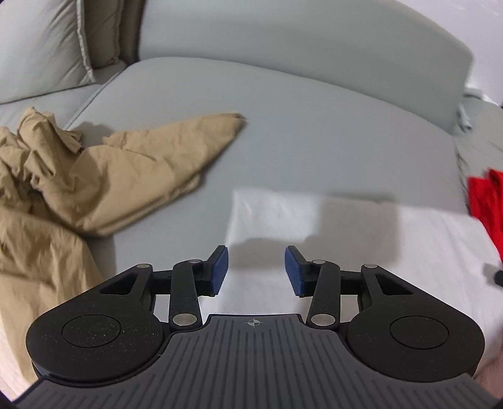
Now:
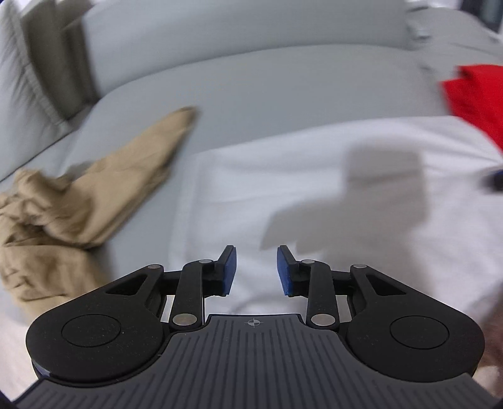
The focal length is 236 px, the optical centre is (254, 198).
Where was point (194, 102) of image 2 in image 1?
[242, 110]
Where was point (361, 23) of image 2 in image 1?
[418, 92]
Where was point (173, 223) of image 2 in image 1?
[197, 244]
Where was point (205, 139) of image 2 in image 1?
[249, 158]
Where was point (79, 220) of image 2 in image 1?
[84, 200]
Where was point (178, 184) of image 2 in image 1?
[210, 199]
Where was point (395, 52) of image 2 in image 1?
[438, 132]
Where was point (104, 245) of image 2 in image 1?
[107, 240]
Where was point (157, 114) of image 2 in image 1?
[199, 106]
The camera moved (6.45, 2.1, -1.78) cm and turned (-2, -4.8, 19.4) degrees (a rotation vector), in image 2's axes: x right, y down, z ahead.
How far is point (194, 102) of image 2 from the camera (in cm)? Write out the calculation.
Match in image 1: (242, 110)
Lens distortion: too large to triangulate
Depth by eye ~ 35.4 cm
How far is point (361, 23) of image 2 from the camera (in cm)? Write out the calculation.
Match in image 1: (418, 92)
Lens distortion: too large to triangulate
Depth by eye ~ 38.8 cm
